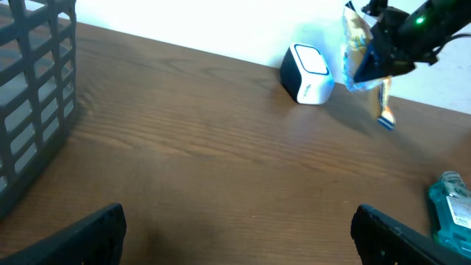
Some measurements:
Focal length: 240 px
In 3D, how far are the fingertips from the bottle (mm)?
408
